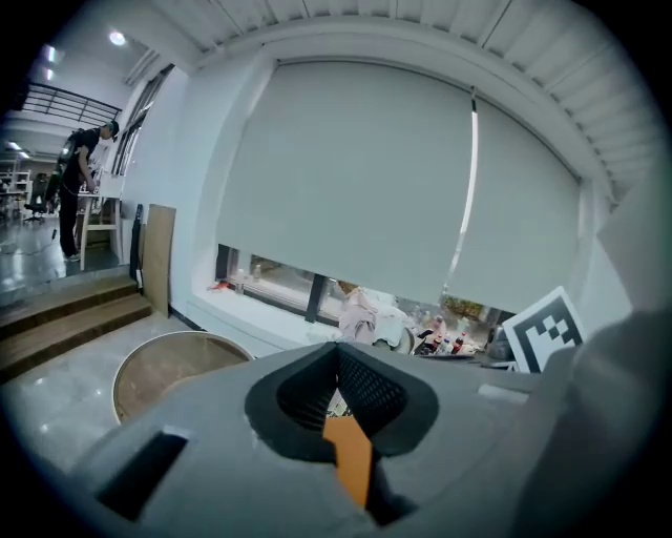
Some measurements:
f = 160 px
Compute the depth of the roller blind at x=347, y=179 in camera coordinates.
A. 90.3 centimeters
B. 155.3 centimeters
A
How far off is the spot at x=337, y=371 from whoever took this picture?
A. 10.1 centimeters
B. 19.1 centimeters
A
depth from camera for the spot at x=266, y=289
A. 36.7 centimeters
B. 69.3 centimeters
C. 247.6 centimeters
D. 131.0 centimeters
D
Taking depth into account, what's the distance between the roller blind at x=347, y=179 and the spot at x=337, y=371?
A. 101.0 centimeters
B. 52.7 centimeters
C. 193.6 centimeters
A
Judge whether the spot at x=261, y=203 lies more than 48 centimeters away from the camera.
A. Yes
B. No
A
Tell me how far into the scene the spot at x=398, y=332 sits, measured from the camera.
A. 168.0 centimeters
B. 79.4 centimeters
B
